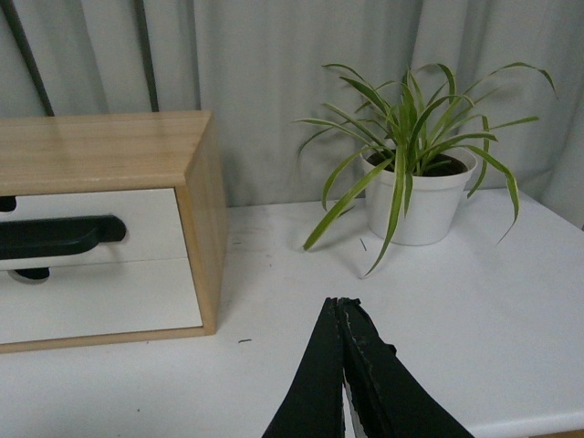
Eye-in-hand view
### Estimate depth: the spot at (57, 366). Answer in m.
0.406 m from the camera.

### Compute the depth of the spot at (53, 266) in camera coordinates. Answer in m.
0.363 m.

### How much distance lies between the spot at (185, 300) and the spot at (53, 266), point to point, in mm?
Roughly 136 mm.

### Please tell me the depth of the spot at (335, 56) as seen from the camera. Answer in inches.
Somewhere near 22.9 in.

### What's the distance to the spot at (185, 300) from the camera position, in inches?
Maybe 15.9 in.

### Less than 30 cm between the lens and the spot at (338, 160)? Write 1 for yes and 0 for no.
0

